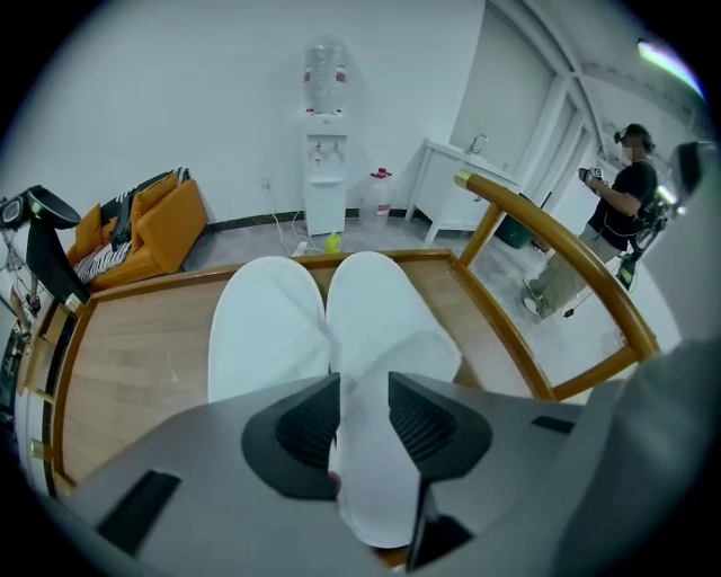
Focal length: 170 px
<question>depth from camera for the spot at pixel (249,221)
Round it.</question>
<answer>129 centimeters.</answer>
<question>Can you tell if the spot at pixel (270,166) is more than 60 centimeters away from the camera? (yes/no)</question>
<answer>Yes.</answer>
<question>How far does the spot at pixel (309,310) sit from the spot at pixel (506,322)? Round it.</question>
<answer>23 centimeters.</answer>
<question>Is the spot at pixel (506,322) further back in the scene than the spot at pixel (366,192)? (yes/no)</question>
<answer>No.</answer>
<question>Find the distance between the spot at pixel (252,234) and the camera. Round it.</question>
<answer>126 centimeters.</answer>
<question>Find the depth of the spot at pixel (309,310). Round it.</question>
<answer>14 centimeters.</answer>
